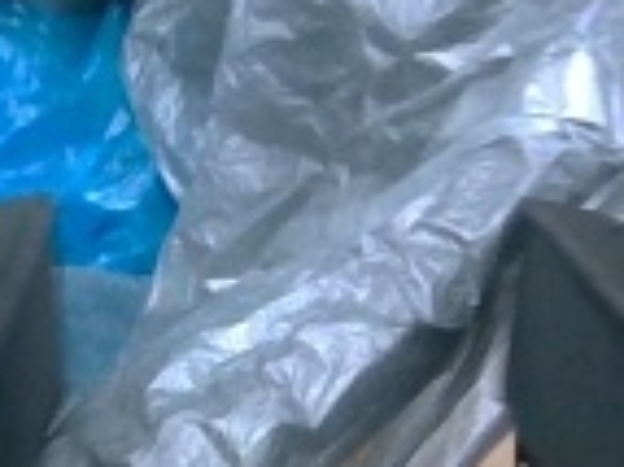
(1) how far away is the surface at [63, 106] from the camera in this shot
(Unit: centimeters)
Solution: 27.0 cm
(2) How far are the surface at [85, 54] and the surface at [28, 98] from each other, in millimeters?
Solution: 21 mm
